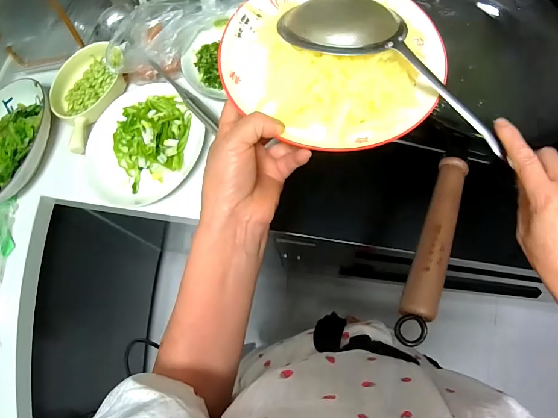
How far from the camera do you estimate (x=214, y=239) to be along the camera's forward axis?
0.273 metres

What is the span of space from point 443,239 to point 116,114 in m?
0.517

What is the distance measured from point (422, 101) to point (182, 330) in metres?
0.276

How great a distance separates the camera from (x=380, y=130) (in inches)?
11.62

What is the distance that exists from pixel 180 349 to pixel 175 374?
0.022 metres

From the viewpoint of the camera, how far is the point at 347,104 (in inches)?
11.62

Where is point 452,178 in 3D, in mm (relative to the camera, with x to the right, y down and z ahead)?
(157, -30, 312)

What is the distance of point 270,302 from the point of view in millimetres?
1168

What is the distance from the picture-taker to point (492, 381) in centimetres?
108.8

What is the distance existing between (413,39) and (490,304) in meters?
1.223

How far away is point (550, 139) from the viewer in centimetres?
36.9

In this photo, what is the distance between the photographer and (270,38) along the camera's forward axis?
330 mm

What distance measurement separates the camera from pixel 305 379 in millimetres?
243

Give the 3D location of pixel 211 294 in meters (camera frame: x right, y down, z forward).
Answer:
(-0.053, 0.063, 0.276)

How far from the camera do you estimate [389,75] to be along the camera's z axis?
0.291 m

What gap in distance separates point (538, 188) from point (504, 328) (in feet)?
4.039

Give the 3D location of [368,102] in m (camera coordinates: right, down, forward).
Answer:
(0.069, -0.088, 0.290)

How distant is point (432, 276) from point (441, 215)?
0.056 metres
